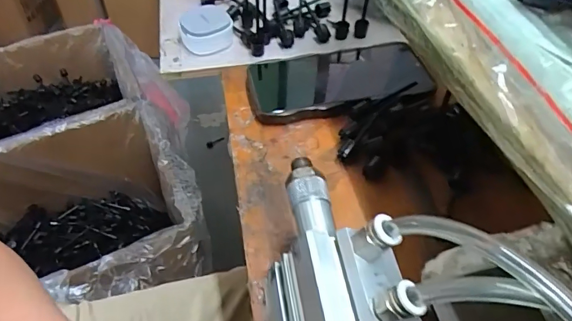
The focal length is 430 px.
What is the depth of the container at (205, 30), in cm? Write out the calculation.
Opposite edges: (179, 30), (233, 30)
True span: about 5.9 cm
Span in the image = 233 - 179 = 54 px
Depth = focal length * true span / span in the image = 430 * 5.9 / 54 = 47.0 cm
